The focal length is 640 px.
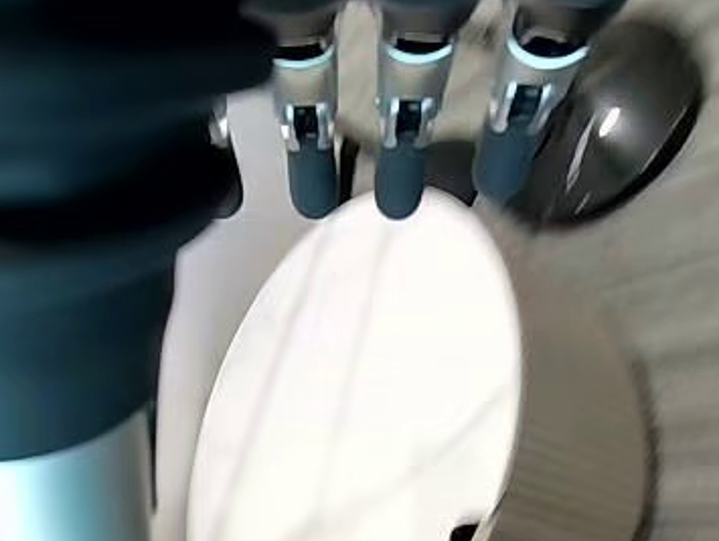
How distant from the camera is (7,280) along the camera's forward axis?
0.068m

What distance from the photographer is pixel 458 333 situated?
0.601 meters

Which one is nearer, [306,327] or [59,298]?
[59,298]

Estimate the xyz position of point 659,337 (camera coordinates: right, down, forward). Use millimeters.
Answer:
(334, 79, 770)

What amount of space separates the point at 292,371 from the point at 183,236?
2.246 ft

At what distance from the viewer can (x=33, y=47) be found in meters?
0.060

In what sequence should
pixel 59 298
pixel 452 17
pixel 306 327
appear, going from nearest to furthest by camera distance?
pixel 59 298 → pixel 452 17 → pixel 306 327

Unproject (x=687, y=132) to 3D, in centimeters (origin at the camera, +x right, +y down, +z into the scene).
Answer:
(39.5, -16.4, 86.5)

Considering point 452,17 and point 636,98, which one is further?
point 636,98

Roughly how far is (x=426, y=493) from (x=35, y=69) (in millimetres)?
533

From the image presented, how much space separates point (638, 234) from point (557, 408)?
1.054 ft

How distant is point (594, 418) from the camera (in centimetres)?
67.5

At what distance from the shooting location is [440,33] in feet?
0.544

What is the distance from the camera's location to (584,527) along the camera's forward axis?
2.001 ft

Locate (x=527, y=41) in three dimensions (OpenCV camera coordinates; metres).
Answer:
(0.038, -0.052, 0.161)

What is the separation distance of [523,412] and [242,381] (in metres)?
0.388

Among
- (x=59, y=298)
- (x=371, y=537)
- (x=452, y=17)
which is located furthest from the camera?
(x=371, y=537)

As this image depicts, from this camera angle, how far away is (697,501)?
26.21 inches

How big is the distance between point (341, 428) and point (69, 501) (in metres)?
0.507

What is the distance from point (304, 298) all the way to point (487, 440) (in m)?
0.336

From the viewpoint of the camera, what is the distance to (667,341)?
761mm

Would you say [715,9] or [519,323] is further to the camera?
[715,9]

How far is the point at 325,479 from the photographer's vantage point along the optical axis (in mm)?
635
